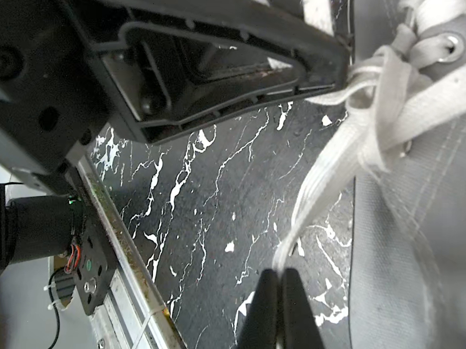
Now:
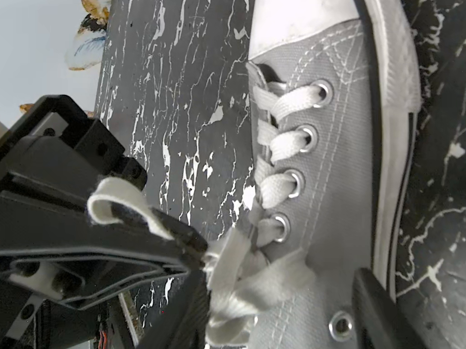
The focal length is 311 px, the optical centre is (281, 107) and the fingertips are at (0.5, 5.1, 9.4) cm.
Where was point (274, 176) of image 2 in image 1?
out of view
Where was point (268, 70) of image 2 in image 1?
out of view
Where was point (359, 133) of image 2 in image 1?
out of view
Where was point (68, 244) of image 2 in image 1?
[205, 13]
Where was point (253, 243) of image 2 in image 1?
[411, 65]
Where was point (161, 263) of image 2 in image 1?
[311, 64]
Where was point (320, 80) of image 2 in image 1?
out of view
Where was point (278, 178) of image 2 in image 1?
out of view
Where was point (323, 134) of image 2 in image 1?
out of view
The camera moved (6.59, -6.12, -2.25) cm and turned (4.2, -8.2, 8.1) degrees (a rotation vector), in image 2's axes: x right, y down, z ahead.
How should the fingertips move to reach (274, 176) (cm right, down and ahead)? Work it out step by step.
In image 1: out of view, so can't triangulate
Depth by eye ≈ 11.8 cm
Right of the camera ≈ -0.3 cm
Down from the camera ≈ 2.4 cm
Offset = (right, down, depth) - fingertips = (-0.3, 2.4, 11.8) - (0.5, 5.1, 9.4) = (-0.8, -2.7, 2.4) cm
If I closed now, would that point be between the fingertips? no
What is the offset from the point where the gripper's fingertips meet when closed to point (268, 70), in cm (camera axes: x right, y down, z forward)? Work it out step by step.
In image 1: out of view, so can't triangulate
Depth by eye ≈ 13.9 cm
Right of the camera ≈ -0.6 cm
Down from the camera ≈ -1.5 cm
Offset = (right, down, depth) - fingertips = (-0.6, -1.5, 13.9) - (0.5, 5.1, 9.4) = (-1.1, -6.6, 4.5) cm
If I closed now, would that point be between the fingertips? no
